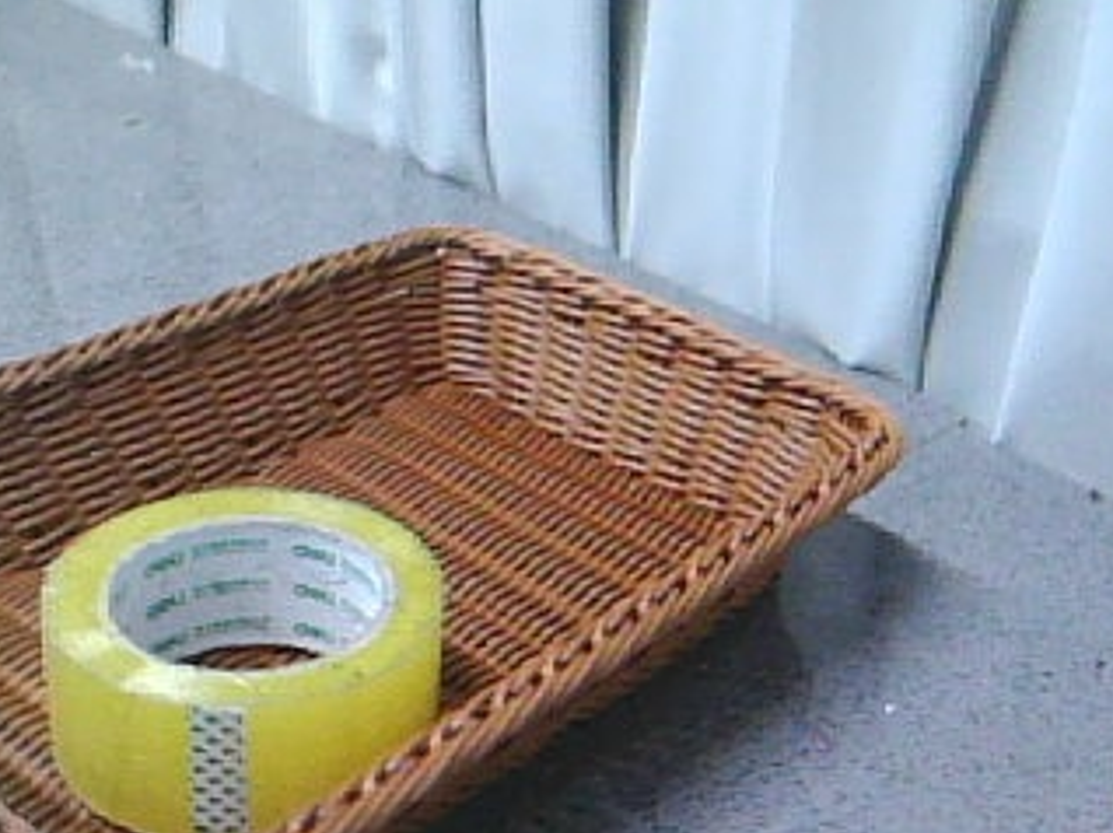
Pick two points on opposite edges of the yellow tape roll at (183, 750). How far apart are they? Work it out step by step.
True size ≈ 10.1 cm
Edge pixels: (47, 665), (439, 665)
Size in the image = 439 − 47 = 392 px
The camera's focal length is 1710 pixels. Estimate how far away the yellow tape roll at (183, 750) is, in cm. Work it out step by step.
Distance from the camera = focal length × true size ÷ size in the image = 1710 × 10.1 ÷ 392 = 44.1 cm
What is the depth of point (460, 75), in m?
0.854
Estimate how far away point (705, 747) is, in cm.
54.6
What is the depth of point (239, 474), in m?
0.627
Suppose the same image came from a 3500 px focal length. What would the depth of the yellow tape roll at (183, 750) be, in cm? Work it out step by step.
Distance from the camera = focal length × true size ÷ size in the image = 3500 × 10.1 ÷ 392 = 90.2 cm
